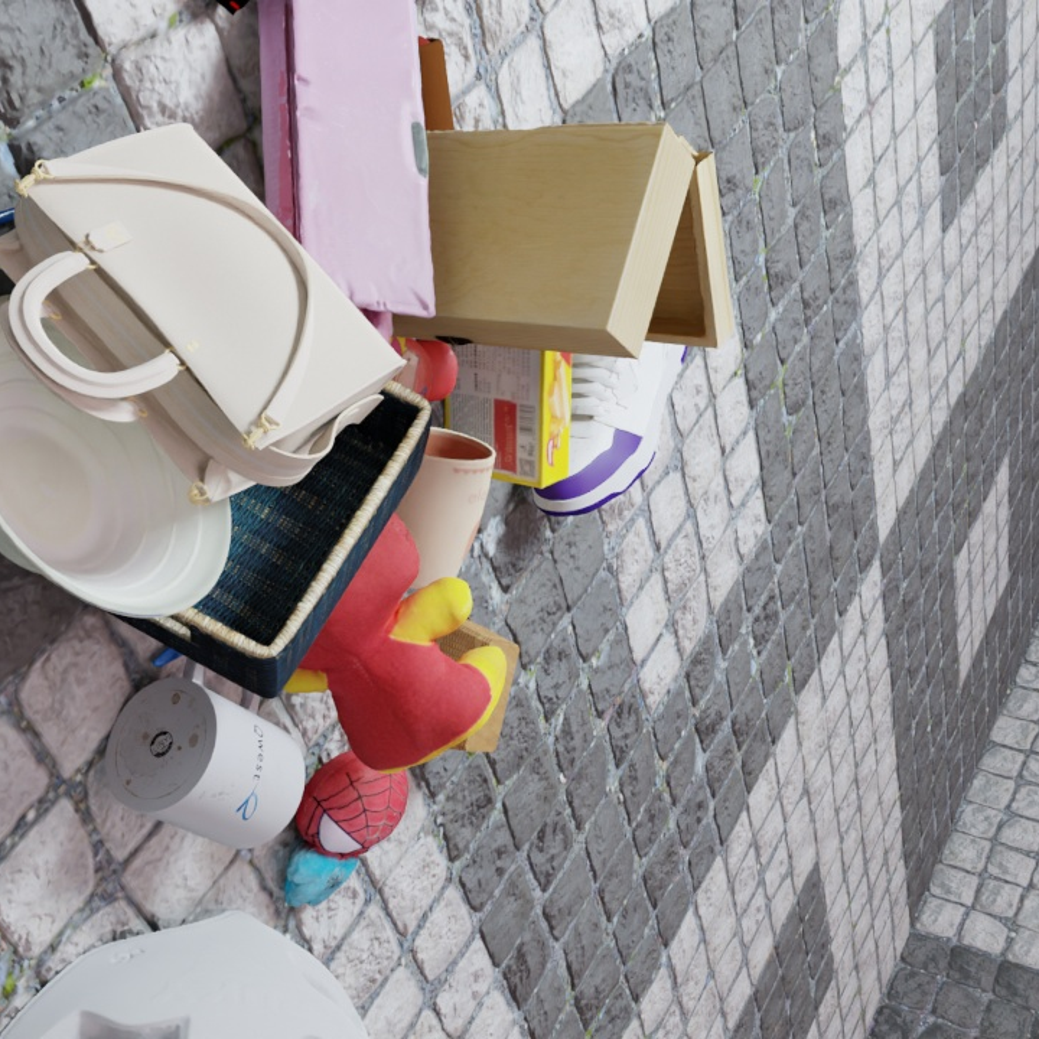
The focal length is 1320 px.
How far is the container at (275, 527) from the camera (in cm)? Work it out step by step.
Edges: (392, 381), (211, 672)
True size ≈ 19.6 cm
Size in the image = √((392 - 211)² + (672 - 381)²) = 343 px
Distance = focal length · true size / size in the image = 1320 · 19.6 / 343 = 75.4 cm
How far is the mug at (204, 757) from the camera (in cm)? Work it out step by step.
Edges: (123, 706), (287, 825)
True size ≈ 12.7 cm
Size in the image = √((287 - 123)² + (825 - 706)²) = 203 px
Distance = focal length · true size / size in the image = 1320 · 12.7 / 203 = 82.6 cm
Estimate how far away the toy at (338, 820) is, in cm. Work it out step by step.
Edges: (351, 750), (291, 906)
True size ≈ 12.3 cm
Size in the image = √((351 - 291)² + (906 - 750)²) = 167 px
Distance = focal length · true size / size in the image = 1320 · 12.3 / 167 = 97.2 cm
